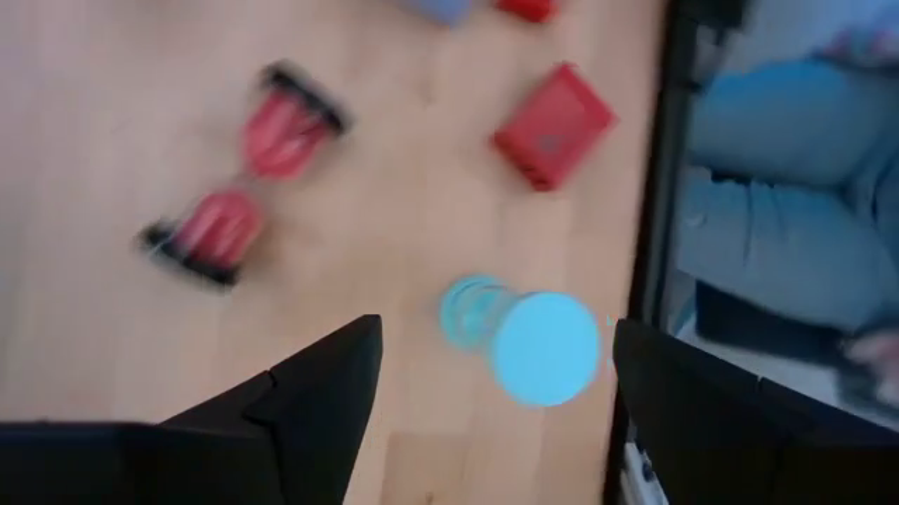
Seen from the camera, does the red block at (551, 128) have to move closer or farther to get over to the cyan-capped hourglass?
A) closer
B) farther
Answer: A
Name the horizontal direction in the image that the red block at (551, 128) should be moved to align with the gripper.
A) left
B) right
Answer: A
Is the cyan-capped hourglass down or up from the red block at (551, 128) as it appears in the image?
A) down
B) up
Answer: A
if the gripper shifts left, is it moving toward the cyan-capped hourglass?
A) No
B) Yes
Answer: A
